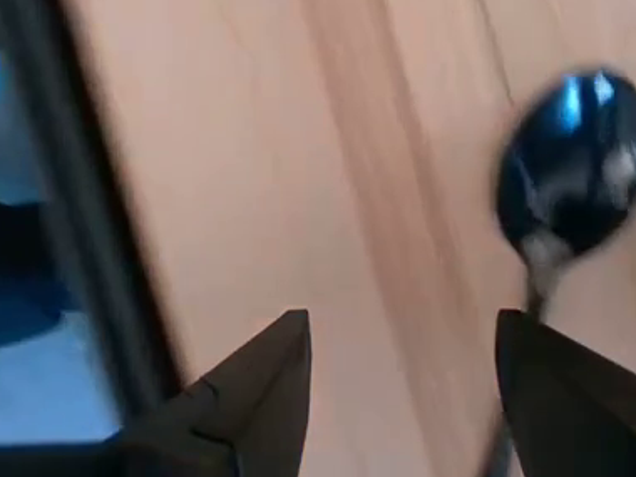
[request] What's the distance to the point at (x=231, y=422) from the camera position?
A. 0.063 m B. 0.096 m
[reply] A
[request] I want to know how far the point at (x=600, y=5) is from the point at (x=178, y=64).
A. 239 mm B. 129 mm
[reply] B
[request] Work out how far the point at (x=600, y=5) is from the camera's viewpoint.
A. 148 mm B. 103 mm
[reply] A
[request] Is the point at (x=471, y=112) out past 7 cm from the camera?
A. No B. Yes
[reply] B
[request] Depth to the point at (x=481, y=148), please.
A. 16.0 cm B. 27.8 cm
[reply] A
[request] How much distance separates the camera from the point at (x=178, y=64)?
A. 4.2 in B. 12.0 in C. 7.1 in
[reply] C
